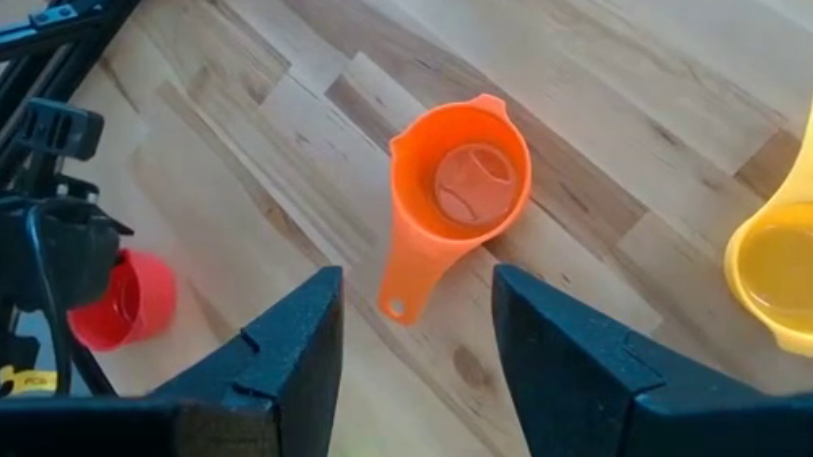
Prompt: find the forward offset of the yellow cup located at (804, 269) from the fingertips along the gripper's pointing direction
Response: Around 6.4 in to go.

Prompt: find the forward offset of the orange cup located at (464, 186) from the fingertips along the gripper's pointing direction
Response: Around 9.8 in to go.

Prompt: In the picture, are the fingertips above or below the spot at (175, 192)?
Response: In the picture, the fingertips are below the spot at (175, 192).

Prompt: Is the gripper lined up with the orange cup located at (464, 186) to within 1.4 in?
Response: no

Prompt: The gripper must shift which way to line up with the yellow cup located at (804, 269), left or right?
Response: It's right for the yellow cup located at (804, 269).

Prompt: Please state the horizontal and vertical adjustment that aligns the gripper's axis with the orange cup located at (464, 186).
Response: You'd move 2.0 in to the right and 2.6 in down.

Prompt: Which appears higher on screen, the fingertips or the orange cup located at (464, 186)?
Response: The orange cup located at (464, 186) is higher in the image.

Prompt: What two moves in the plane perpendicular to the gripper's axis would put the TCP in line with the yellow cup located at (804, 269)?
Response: To center the yellow cup located at (804, 269) on the tool axis, the gripper moves 9.0 in to the right and 3.3 in down.

